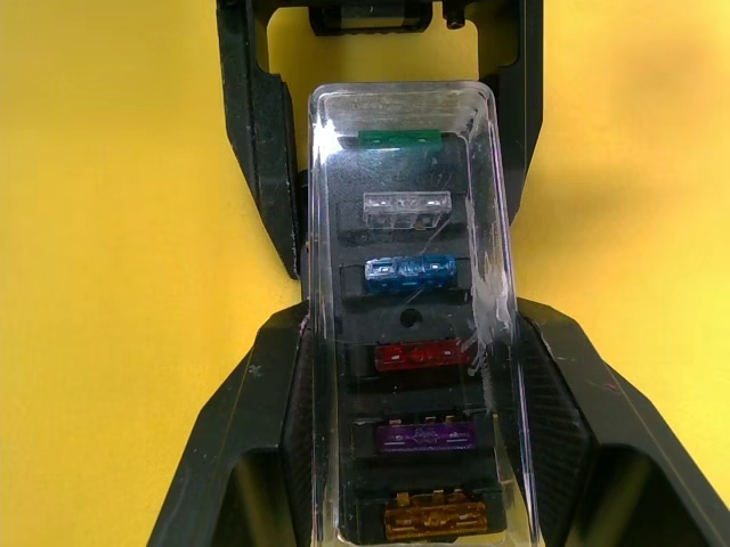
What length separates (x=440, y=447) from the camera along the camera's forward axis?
3.21 inches

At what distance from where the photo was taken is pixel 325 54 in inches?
5.44

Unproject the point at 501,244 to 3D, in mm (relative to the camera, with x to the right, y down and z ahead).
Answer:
(27, -5, 90)

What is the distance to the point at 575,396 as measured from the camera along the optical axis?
6.4 centimetres

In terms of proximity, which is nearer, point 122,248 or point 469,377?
point 469,377

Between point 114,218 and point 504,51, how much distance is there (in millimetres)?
114

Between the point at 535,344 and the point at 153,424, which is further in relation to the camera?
the point at 153,424

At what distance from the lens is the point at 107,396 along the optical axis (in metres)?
0.115

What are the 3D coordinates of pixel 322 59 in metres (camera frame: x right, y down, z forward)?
(-0.014, -0.065, 0.138)

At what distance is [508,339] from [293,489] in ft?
0.159

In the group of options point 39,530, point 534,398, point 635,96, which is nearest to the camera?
point 534,398

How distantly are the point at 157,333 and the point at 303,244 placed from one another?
0.048 m

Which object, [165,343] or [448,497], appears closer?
[448,497]

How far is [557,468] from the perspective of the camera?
66 millimetres

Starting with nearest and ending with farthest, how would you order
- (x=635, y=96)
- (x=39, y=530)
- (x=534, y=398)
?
(x=534, y=398)
(x=39, y=530)
(x=635, y=96)

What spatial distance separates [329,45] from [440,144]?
0.066 meters

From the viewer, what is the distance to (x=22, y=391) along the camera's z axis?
4.48 inches

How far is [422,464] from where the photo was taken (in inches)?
3.20

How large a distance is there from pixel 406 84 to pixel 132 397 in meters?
0.103

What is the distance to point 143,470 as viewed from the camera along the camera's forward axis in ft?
0.367

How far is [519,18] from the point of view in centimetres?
10.3

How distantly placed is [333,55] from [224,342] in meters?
0.093

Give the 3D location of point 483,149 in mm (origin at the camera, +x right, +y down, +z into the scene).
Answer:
(25, -26, 96)
